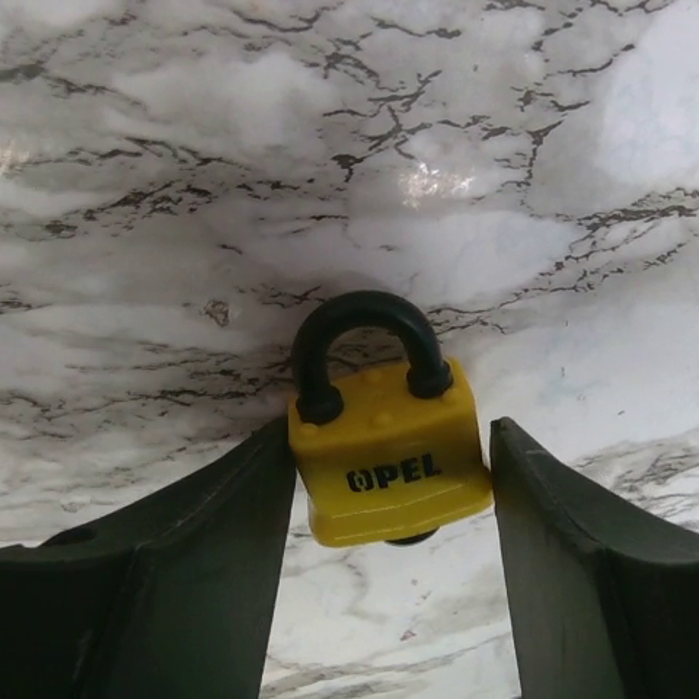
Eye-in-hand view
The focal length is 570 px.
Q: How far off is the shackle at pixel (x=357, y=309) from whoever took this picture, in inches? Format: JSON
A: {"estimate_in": 4.7}
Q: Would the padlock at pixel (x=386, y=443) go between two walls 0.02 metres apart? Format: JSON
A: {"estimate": false}
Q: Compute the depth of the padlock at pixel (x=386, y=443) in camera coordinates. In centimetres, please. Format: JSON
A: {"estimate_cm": 12.9}
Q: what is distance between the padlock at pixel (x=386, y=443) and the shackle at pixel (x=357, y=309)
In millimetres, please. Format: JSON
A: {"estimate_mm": 31}
